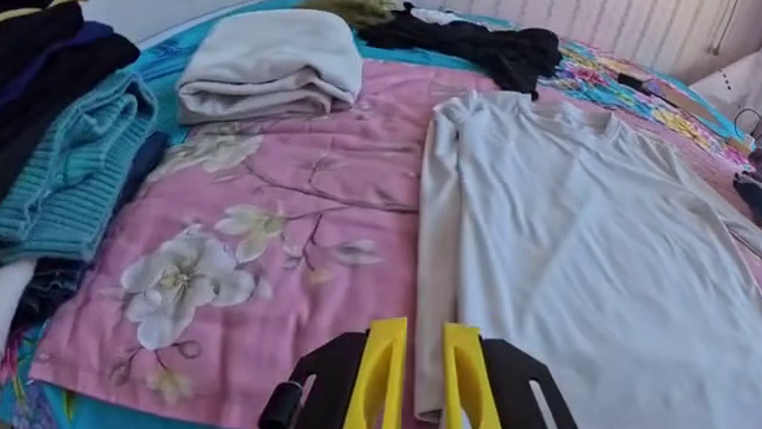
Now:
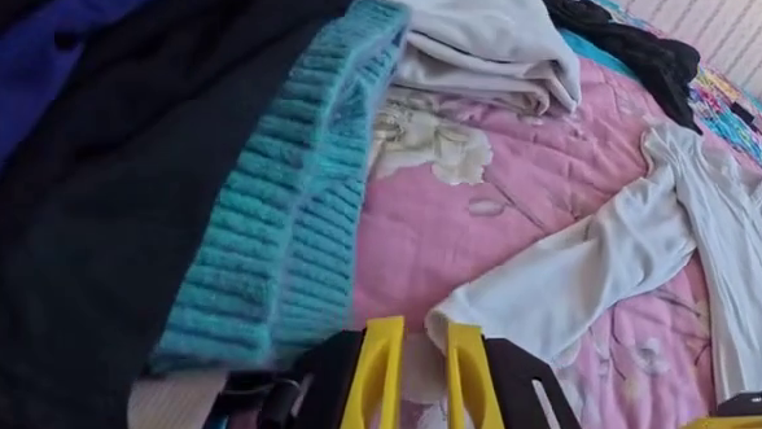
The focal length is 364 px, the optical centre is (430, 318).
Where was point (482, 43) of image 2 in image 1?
[247, 72]
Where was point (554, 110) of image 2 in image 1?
[339, 106]
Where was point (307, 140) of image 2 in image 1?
[52, 148]
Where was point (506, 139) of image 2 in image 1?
[281, 136]
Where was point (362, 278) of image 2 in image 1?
[130, 233]
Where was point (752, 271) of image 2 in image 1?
[569, 187]
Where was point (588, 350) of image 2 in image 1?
[277, 252]
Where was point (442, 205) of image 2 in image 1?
[196, 184]
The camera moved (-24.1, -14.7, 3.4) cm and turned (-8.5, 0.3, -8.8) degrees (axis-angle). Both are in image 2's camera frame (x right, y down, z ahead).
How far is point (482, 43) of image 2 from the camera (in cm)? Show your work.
Same point in image 1: (247, 72)
Lens distortion: too large to triangulate
Depth by eye ≈ 29.7 cm
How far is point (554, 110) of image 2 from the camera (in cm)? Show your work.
Same point in image 1: (339, 106)
Lens distortion: too large to triangulate
Depth by eye ≈ 40.0 cm
